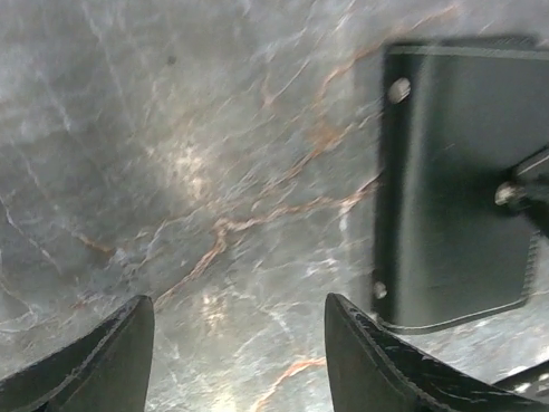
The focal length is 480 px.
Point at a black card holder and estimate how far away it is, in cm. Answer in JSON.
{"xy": [478, 89], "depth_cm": 16.5}
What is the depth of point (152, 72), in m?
0.14
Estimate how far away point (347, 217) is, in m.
0.18
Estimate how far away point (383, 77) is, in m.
0.17
